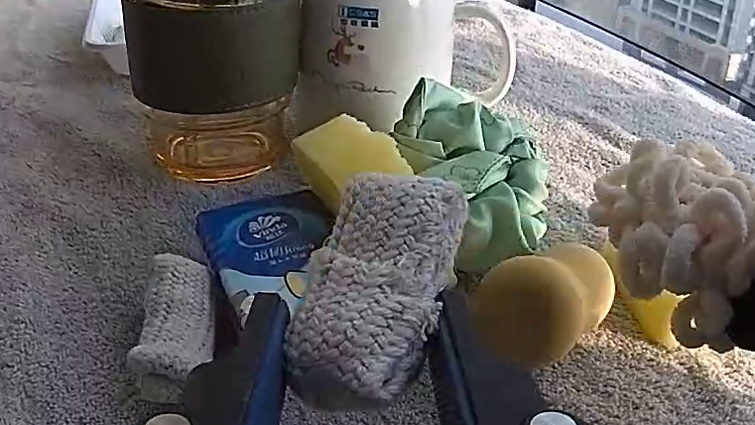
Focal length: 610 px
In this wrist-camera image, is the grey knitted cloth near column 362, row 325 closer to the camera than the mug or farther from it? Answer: closer
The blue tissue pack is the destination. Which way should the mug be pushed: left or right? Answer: left
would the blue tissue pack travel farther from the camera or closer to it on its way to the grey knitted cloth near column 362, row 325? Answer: closer
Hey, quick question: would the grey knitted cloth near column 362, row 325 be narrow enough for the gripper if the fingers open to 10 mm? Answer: no
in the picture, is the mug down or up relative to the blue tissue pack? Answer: up
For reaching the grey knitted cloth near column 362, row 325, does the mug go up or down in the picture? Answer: down
